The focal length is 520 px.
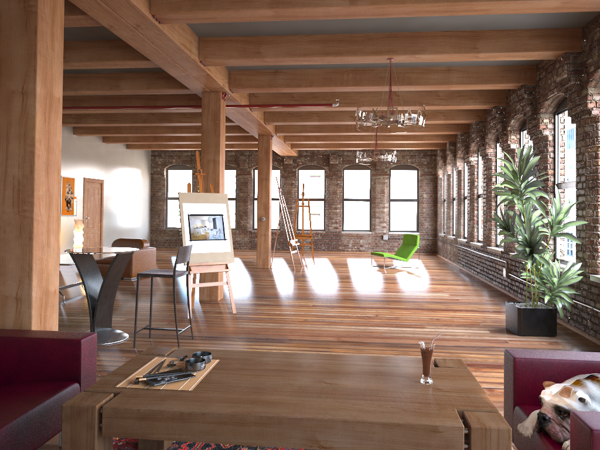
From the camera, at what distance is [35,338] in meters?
2.98

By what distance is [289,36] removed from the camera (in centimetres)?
606

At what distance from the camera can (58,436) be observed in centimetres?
304

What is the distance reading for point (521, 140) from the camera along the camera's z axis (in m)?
8.43

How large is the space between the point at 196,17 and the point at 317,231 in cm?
1230

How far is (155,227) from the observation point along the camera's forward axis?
1731 cm

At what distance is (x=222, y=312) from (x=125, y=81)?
12.4ft

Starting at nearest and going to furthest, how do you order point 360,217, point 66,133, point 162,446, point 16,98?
point 162,446
point 16,98
point 66,133
point 360,217

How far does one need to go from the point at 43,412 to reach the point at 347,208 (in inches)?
570

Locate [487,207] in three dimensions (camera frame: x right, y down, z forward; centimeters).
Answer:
(363, 13, 1002)

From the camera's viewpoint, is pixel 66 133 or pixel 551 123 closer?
pixel 551 123

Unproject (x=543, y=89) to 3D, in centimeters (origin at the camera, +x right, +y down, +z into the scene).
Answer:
(324, -148, 692)

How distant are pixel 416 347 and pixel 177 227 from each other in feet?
43.7

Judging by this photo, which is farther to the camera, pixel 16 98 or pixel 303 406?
pixel 16 98

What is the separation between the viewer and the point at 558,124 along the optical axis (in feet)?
22.8

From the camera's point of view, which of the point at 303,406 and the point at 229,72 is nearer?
the point at 303,406

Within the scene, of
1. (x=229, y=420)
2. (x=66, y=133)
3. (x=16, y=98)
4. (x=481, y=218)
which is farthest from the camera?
(x=66, y=133)

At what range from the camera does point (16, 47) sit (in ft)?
10.7

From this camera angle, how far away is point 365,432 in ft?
6.43

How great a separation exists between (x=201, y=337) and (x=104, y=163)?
996cm

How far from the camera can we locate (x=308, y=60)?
6140mm

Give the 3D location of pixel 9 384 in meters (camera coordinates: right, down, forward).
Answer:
(-1.64, 1.04, 2.93)

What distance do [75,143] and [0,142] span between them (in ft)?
33.2
